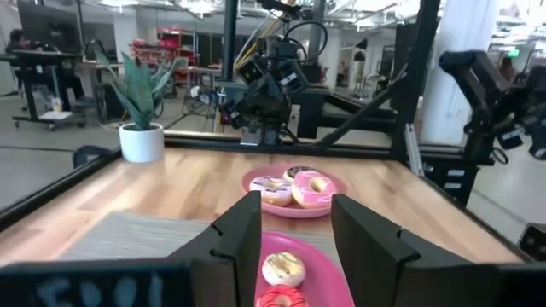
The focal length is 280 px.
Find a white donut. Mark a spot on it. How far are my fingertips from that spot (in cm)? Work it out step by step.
Where the fingertips would meet: pixel (301, 205), depth ≈ 11.0 cm
White donut: pixel (283, 268), depth ≈ 29.8 cm
Forward = object depth - fingertip depth = 29.8 - 11.0 = 18.8 cm
Right of the fingertips ≈ -0.1 cm
Down from the fingertips ≈ 10.1 cm
Distance = sqrt(forward^2 + right^2 + down^2) = sqrt(18.8^2 + (-0.1)^2 + 10.1^2) = 21.3 cm
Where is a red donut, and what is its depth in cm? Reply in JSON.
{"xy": [281, 292], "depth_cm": 26.9}
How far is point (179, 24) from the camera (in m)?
3.988
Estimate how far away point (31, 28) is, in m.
3.097
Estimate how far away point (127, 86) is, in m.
0.567
